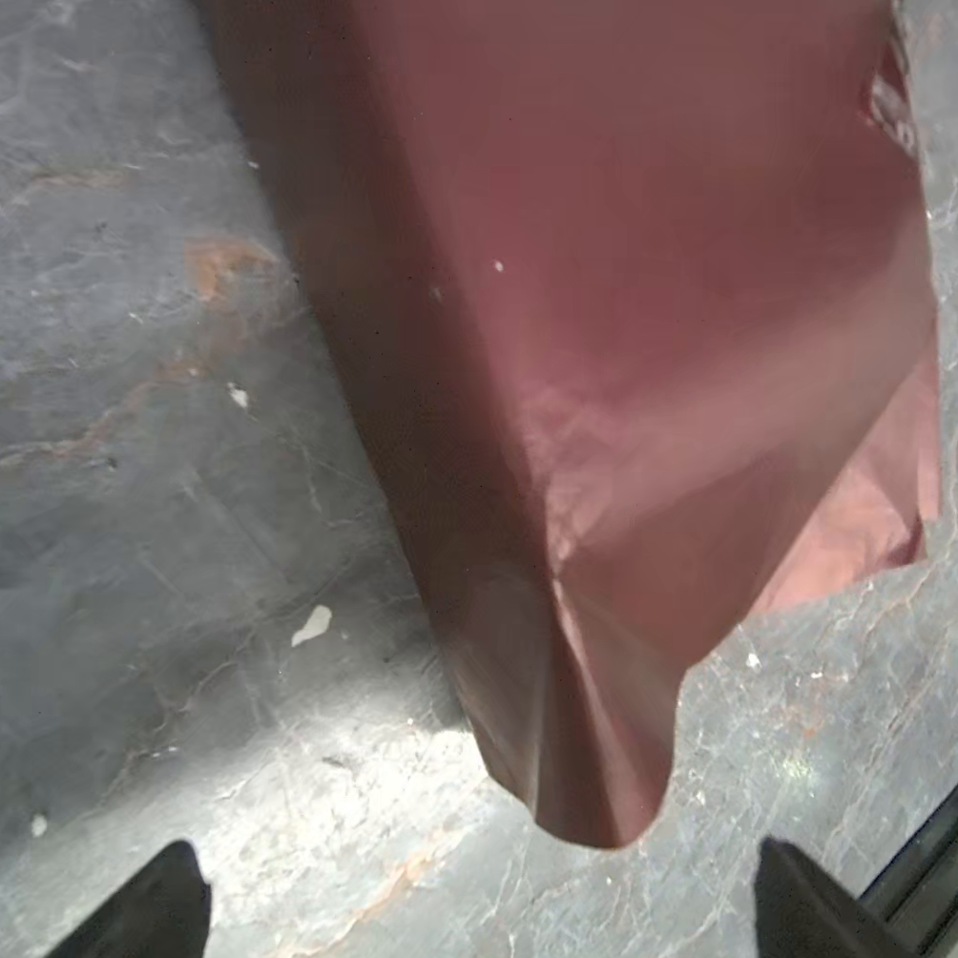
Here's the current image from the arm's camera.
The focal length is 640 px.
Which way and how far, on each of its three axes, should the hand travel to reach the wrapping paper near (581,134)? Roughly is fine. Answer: Right by 2 centimeters, up by 9 centimeters and forward by 6 centimeters
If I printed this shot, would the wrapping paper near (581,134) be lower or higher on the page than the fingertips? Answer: Higher
